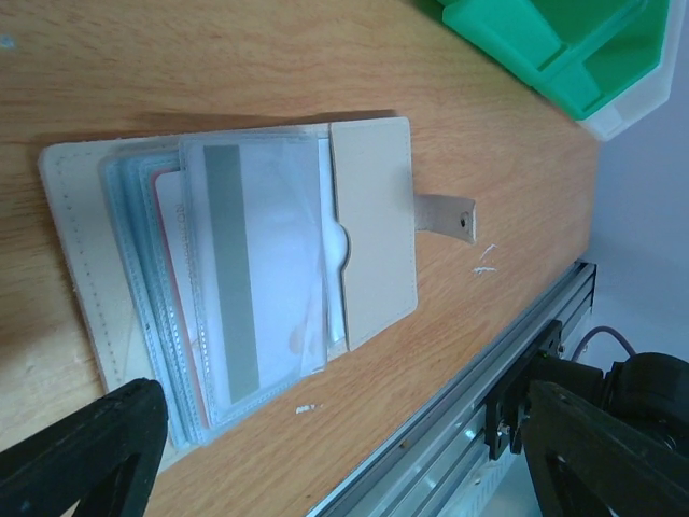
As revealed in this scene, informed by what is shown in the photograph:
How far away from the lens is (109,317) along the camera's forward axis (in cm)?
11.6

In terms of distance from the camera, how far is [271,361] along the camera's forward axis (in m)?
0.154

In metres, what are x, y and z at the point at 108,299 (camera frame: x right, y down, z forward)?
(-0.064, 0.012, 0.115)

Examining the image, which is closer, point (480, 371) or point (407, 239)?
point (407, 239)

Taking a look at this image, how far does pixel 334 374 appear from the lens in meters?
0.204

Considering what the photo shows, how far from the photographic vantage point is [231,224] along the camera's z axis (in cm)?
13.3

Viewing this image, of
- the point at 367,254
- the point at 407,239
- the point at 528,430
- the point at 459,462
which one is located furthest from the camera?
the point at 459,462

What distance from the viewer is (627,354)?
662mm

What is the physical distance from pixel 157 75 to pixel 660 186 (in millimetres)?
658

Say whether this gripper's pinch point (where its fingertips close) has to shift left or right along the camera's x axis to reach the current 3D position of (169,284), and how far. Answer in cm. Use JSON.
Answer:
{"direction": "left", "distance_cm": 5.1}

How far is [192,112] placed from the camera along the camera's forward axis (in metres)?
0.131

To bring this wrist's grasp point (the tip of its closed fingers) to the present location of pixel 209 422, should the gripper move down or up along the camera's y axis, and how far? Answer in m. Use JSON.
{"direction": "down", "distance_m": 0.022}

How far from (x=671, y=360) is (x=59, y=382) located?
1.477 feet

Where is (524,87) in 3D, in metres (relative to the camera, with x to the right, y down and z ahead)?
(0.147, -0.134, 0.334)

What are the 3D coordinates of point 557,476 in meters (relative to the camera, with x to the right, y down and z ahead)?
(0.042, 0.043, 0.081)

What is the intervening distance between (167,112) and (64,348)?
0.073 m

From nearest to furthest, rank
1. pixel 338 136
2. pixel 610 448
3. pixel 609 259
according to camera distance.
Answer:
pixel 610 448
pixel 338 136
pixel 609 259

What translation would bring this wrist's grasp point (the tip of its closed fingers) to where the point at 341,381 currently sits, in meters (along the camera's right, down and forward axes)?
(0.000, 0.029, 0.114)

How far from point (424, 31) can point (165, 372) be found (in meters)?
0.203

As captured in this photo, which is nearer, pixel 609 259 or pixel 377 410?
pixel 377 410

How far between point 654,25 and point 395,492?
0.389 meters

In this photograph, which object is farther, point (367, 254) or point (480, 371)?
point (480, 371)

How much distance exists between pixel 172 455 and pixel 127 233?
0.075 metres

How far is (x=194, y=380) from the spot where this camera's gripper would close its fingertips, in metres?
0.061

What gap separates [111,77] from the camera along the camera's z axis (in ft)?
0.369

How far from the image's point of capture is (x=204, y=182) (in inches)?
4.87

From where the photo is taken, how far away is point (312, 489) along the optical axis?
0.205 metres
